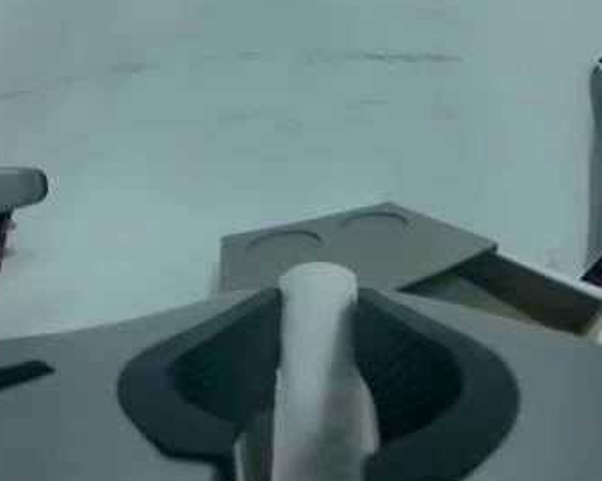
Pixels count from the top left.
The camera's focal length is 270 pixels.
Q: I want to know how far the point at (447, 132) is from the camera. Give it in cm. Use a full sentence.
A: The point at (447, 132) lies at roughly 51.1 cm from the camera.
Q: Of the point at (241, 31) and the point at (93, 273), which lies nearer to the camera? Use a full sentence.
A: Of the point at (241, 31) and the point at (93, 273), nearest the camera position is the point at (241, 31).
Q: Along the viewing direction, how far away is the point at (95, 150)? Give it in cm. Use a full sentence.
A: The point at (95, 150) is at a depth of 36.7 cm.
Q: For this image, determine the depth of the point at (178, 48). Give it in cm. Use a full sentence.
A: Measured from the camera, the point at (178, 48) is 33.9 cm away.
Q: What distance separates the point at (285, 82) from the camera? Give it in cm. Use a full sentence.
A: The point at (285, 82) is at a depth of 39.9 cm.
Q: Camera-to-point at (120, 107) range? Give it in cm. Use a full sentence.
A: Measured from the camera, the point at (120, 107) is 35.3 cm away.
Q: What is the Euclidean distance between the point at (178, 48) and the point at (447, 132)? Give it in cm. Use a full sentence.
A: The real-world distance between the point at (178, 48) and the point at (447, 132) is approximately 56.6 cm.
